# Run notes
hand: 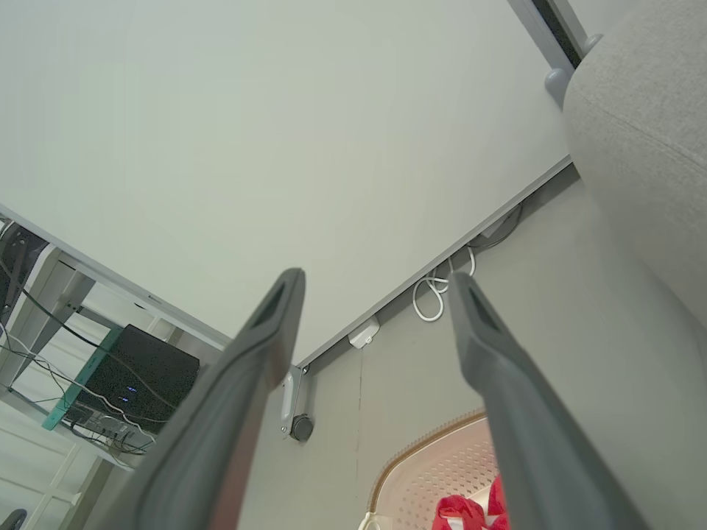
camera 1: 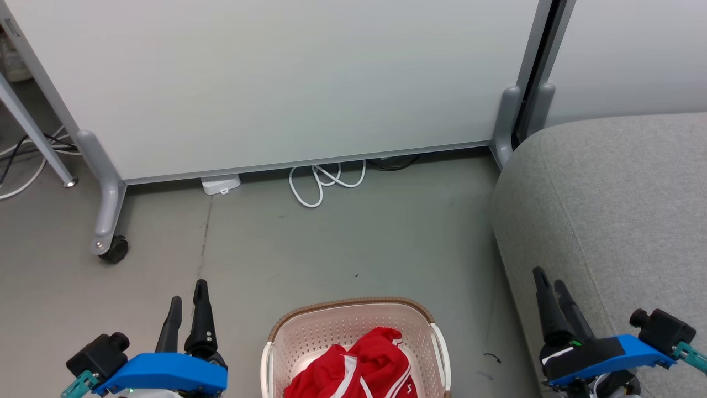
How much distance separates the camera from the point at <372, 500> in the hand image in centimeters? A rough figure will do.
The depth is 48 cm.

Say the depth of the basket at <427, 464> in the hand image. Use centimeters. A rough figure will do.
Estimated at 49 cm.

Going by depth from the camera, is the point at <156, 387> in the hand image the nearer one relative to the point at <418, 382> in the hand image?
No

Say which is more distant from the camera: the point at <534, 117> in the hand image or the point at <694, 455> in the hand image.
The point at <534, 117> in the hand image is farther.

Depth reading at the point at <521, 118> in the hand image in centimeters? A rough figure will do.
It's about 65 cm away.

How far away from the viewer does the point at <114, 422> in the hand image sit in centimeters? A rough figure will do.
It's 171 cm away.

